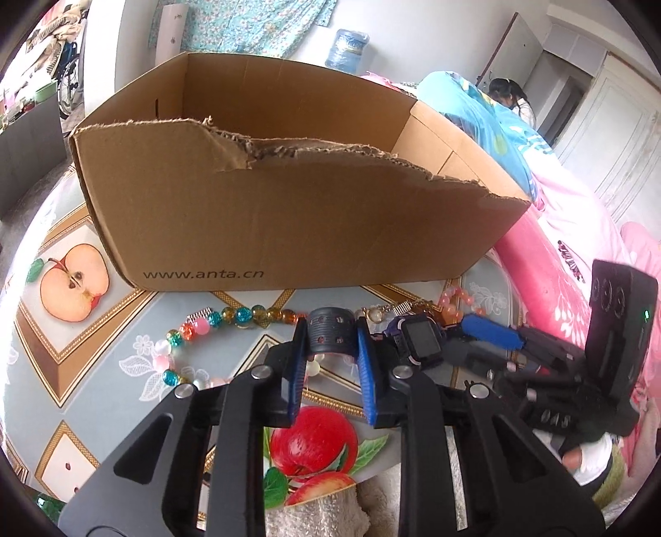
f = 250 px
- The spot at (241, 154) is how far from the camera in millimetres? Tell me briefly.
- The camera is 81 millimeters from the spot at (241, 154).
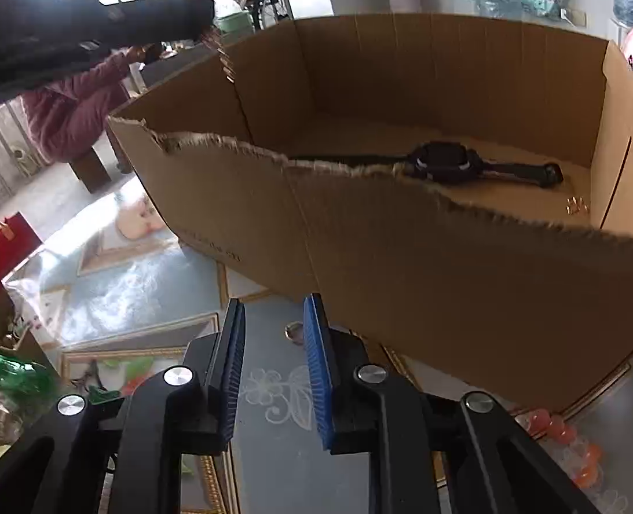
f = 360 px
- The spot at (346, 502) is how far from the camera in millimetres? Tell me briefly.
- The camera is 131 millimeters from the spot at (346, 502).
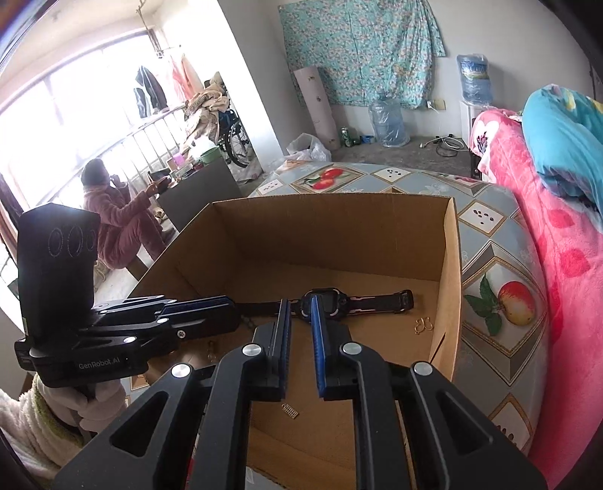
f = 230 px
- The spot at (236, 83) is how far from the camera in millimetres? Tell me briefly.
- The camera is 1425 millimeters from the spot at (236, 83).
